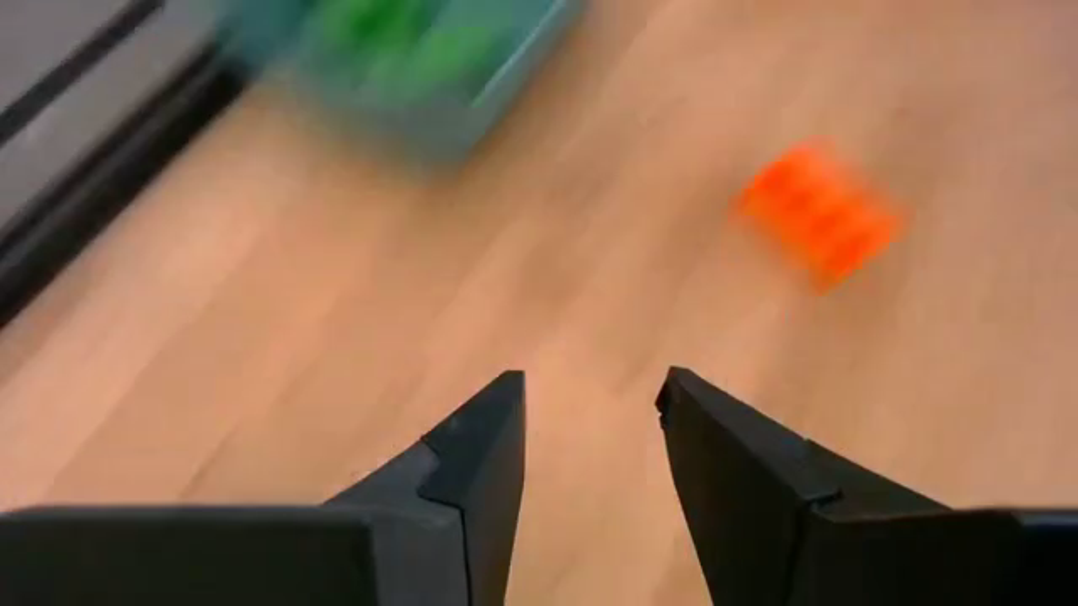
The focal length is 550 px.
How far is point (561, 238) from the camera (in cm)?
26.7
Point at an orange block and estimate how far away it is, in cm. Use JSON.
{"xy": [805, 201], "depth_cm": 25.9}
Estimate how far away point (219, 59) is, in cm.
27.6
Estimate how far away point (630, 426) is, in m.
0.238
